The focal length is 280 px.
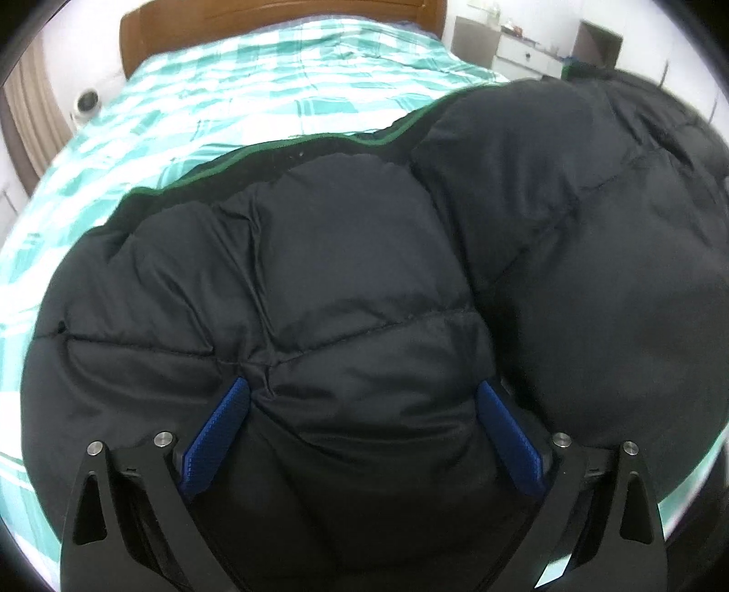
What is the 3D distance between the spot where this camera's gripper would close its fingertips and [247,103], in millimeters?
563

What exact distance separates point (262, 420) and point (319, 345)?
0.123ft

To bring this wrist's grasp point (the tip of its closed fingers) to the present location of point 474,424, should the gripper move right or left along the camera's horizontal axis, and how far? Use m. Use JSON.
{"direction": "right", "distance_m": 0.043}

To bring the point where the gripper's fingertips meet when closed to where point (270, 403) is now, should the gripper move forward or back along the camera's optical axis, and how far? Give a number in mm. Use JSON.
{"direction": "back", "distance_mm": 34}

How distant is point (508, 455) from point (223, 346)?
0.111 metres

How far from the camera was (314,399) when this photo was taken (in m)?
0.094

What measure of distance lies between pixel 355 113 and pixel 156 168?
0.311 meters

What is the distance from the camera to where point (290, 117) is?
358 mm

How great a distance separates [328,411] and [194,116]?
0.586 meters

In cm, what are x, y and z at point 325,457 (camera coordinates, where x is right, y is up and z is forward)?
(-1.3, -5.5, 8.6)

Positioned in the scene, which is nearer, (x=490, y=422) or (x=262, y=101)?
(x=490, y=422)

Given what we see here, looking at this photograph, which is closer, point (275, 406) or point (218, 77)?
point (275, 406)

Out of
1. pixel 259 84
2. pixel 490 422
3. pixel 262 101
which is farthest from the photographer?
pixel 259 84

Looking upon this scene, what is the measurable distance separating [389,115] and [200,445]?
0.471 m

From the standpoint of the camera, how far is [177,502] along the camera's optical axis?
3.7 cm

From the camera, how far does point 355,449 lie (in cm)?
8.8

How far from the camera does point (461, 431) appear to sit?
90mm

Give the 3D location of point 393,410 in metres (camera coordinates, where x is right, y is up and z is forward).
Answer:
(0.011, -0.038, 0.091)

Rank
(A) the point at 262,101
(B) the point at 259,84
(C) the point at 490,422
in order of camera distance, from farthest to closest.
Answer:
(B) the point at 259,84, (A) the point at 262,101, (C) the point at 490,422

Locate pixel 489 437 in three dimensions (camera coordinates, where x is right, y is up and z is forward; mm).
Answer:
(46, -50, 86)

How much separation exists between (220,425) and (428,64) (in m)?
1.107

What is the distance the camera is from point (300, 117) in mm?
359

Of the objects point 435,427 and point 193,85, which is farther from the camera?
point 193,85

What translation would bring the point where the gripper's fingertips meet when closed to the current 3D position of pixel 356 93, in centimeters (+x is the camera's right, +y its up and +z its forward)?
(-1.2, 45.4, 32.8)

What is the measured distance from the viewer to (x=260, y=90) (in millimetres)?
485

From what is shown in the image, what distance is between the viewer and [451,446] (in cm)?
8.6

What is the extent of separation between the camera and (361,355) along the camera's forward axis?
0.314 ft
